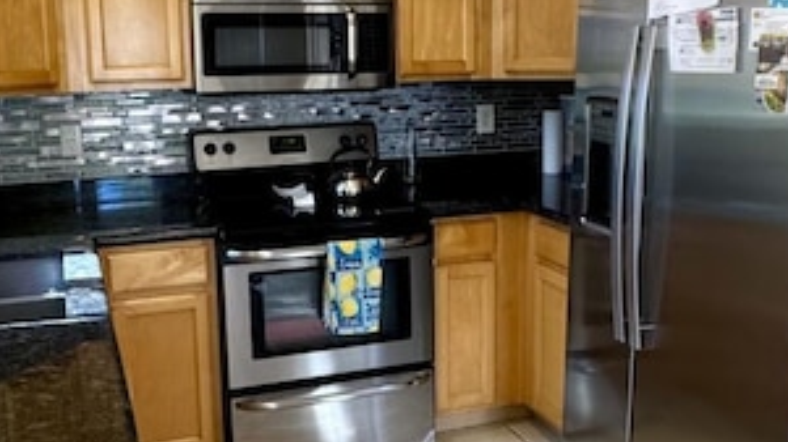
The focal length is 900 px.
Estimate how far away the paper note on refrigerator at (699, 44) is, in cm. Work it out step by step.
Edges: (667, 40), (739, 40)
Actual span ≈ 16.4 cm
Span in pixels = 739 − 667 = 72 px
Distance from the camera = focal length × actual span ÷ span in pixels = 900 × 16.4 ÷ 72 = 205.0 cm
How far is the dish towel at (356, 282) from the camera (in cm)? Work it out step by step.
Edges: (355, 239), (352, 338)
Actual span ≈ 33.6 cm
Span in pixels = √((355 − 352)² + (338 − 239)²) = 99 px
Distance from the camera = focal length × actual span ÷ span in pixels = 900 × 33.6 ÷ 99 = 305.5 cm
